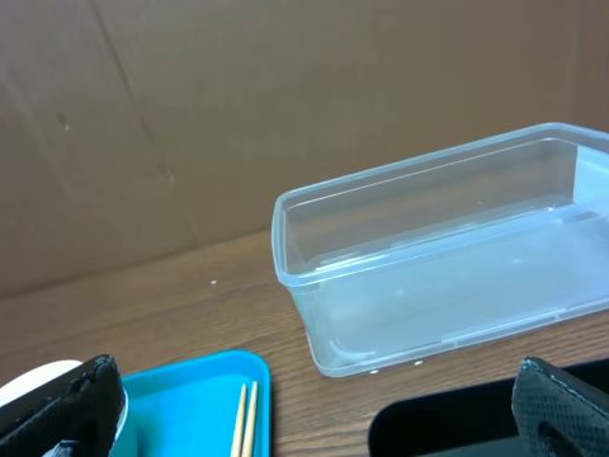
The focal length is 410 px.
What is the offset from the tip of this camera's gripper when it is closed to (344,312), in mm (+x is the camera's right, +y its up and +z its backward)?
(28, -30, -218)

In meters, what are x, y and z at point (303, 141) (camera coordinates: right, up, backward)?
(0.000, 0.124, -0.590)

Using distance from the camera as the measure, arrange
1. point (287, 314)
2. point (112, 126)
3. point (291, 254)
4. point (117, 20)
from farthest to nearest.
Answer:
point (112, 126) → point (117, 20) → point (287, 314) → point (291, 254)

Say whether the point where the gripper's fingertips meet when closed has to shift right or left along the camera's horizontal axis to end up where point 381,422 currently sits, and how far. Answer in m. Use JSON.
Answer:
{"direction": "right", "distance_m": 0.044}

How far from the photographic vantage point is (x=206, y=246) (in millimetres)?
649

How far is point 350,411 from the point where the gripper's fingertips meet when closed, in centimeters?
23.8

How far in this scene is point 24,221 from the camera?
2.030ft

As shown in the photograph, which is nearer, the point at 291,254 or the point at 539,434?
the point at 539,434

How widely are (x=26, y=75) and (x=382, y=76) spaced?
0.460 m

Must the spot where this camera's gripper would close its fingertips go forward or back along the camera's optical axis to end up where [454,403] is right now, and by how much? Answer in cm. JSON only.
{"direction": "forward", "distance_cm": 15.2}

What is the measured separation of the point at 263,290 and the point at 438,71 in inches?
14.82

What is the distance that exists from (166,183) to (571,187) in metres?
0.516

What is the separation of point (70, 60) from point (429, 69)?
46.6cm

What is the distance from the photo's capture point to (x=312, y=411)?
0.316 metres

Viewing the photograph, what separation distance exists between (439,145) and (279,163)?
0.239 m

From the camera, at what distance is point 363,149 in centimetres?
60.1

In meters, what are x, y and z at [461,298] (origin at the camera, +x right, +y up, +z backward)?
(0.122, -0.055, -0.317)

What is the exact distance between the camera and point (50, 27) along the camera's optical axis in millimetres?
502

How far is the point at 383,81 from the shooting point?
0.559 m

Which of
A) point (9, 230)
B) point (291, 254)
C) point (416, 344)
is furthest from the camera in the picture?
point (9, 230)

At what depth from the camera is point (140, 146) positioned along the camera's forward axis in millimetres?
577

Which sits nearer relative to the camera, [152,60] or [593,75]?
[152,60]

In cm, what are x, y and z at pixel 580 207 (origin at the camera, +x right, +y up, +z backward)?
(19.5, 1.5, -28.3)

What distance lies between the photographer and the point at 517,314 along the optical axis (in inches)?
13.07

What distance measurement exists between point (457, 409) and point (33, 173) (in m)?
0.611

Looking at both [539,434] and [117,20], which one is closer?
[539,434]

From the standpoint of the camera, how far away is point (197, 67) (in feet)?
1.754
